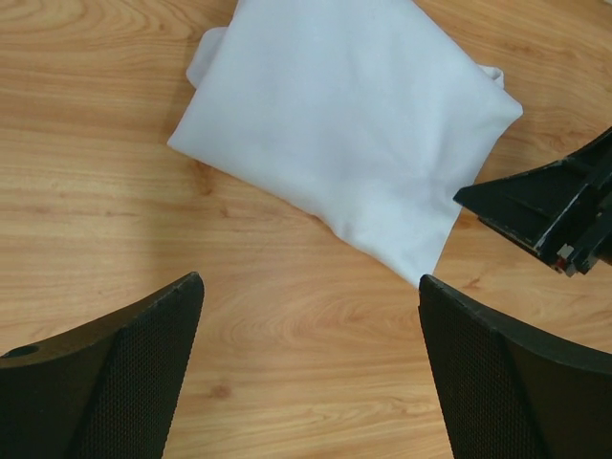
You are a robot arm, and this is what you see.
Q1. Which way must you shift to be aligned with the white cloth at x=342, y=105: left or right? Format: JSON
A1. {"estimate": "right"}

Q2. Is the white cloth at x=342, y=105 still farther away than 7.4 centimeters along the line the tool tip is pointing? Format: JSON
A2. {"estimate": true}

